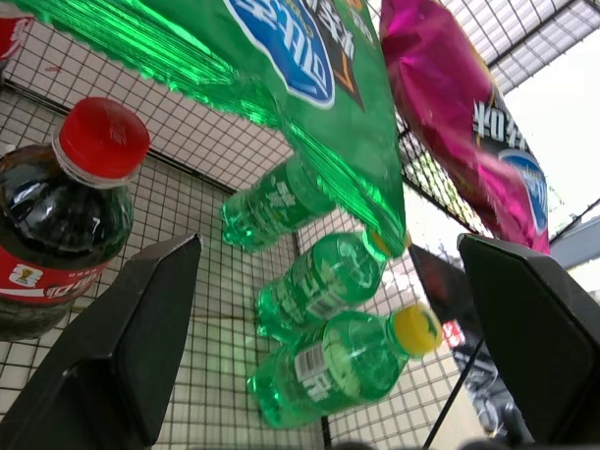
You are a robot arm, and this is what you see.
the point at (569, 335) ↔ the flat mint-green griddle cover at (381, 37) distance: not found
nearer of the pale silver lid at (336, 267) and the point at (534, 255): pale silver lid not visible
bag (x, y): (280, 48)
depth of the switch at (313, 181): no switch visible
